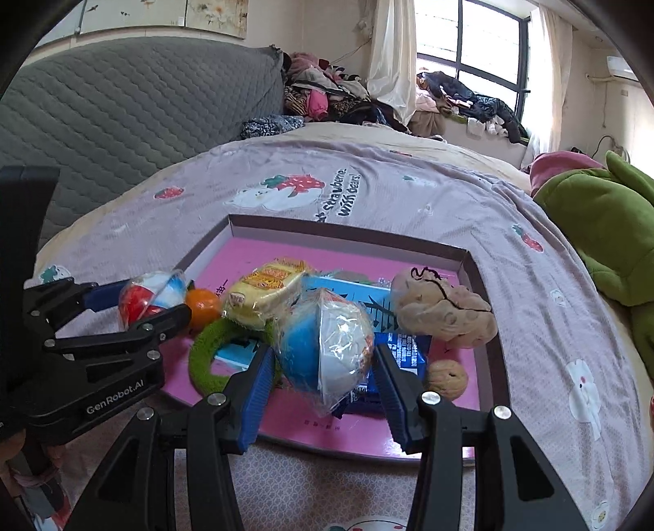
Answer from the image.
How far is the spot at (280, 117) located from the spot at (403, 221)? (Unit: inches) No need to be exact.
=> About 45in, straight-line.
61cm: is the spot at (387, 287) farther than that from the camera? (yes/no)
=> no
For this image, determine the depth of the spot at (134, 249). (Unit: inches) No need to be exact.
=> Looks like 11in.
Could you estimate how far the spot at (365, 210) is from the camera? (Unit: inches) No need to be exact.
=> About 15in from the camera.
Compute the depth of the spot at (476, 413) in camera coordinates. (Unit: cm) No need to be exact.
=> Estimated at 7cm.
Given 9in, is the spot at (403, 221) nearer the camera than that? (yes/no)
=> no
